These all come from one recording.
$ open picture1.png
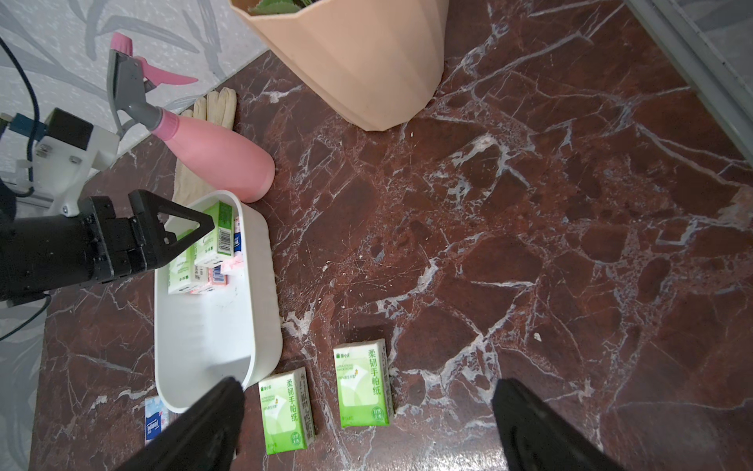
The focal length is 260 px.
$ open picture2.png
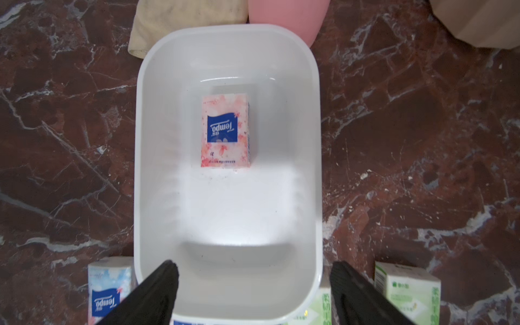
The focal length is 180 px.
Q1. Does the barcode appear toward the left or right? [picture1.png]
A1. left

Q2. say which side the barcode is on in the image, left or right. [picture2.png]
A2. right

